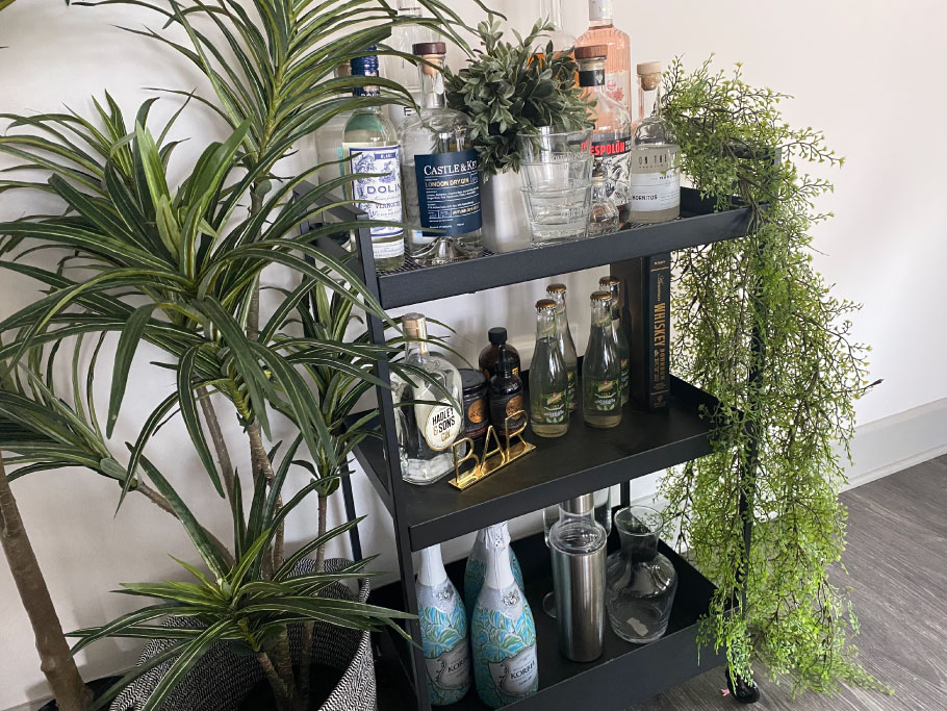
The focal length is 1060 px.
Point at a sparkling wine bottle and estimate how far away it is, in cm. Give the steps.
Location: (441, 631)
Endpoints: (431, 548), (452, 702)
Span in the image = √((452 - 431)² + (702 - 548)²) = 155 px
Physical span ≈ 22.7 cm
Distance = focal length × physical span / span in the image = 1060 × 22.7 / 155 = 155.2 cm
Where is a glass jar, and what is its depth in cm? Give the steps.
Location: (639, 578)
Endpoints: (638, 506), (640, 643)
Span in the image = √((640 - 638)² + (643 - 506)²) = 137 px
Physical span ≈ 21.9 cm
Distance = focal length × physical span / span in the image = 1060 × 21.9 / 137 = 169.4 cm
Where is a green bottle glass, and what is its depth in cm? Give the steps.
Location: (602, 369)
Endpoints: (600, 291), (603, 428)
Span in the image = √((603 - 600)² + (428 - 291)²) = 137 px
Physical span ≈ 20.1 cm
Distance = focal length × physical span / span in the image = 1060 × 20.1 / 137 = 155.5 cm
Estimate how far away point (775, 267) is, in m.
1.498
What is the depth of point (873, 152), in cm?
203.4
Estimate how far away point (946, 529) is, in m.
2.122
